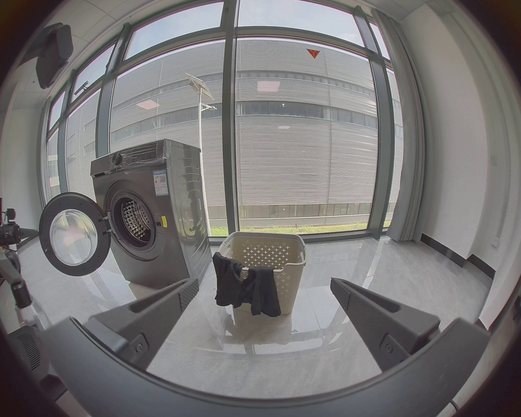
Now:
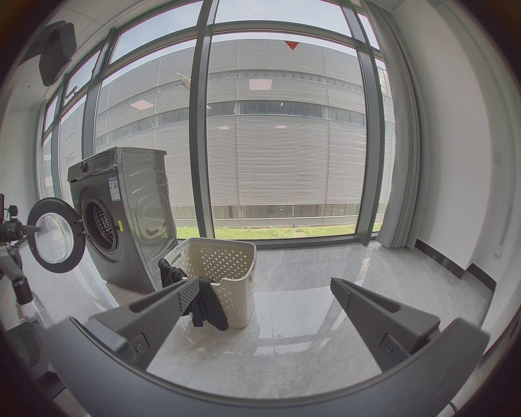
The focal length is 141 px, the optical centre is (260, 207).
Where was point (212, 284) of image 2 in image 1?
[274, 271]
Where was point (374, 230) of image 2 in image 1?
[385, 226]
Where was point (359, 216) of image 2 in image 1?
[371, 213]
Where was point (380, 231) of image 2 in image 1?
[390, 227]
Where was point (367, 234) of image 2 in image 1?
[378, 229]
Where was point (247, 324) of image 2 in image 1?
[292, 310]
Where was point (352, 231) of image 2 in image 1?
[365, 227]
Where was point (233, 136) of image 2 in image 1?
[262, 137]
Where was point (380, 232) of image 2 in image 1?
[390, 228]
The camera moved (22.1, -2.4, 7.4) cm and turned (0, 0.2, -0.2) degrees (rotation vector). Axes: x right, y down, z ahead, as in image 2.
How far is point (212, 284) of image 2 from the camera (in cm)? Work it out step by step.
Match in image 1: (274, 271)
Lens distortion: too large to triangulate
Estimated depth ~ 44.4 cm
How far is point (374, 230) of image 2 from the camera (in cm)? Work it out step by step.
Match in image 1: (385, 226)
Lens distortion: too large to triangulate
Estimated depth ~ 123.4 cm
